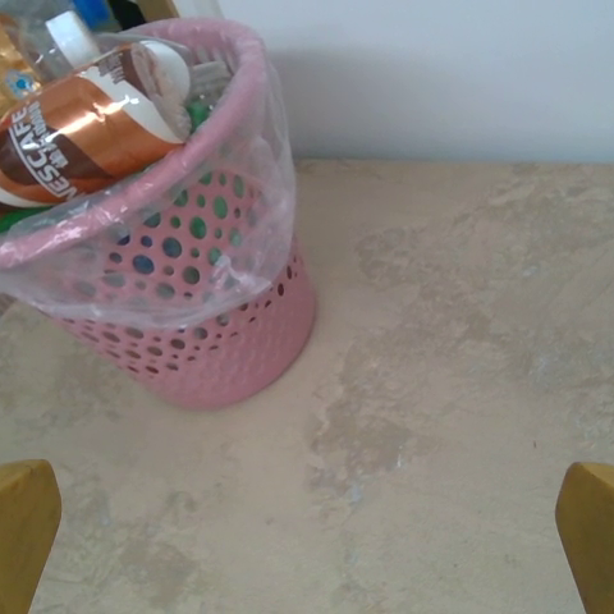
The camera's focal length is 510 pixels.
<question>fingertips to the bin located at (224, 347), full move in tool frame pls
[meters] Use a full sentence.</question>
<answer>The TCP reaches the bin located at (224, 347) after a tool-frame translation of 0.065 metres left, 0.131 metres down and 0.260 metres forward.</answer>
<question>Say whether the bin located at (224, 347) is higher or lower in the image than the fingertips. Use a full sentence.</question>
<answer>The bin located at (224, 347) is higher in the image.</answer>
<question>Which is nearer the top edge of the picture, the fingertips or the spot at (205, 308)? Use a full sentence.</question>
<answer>The spot at (205, 308) is closer to the top edge than the fingertips.</answer>
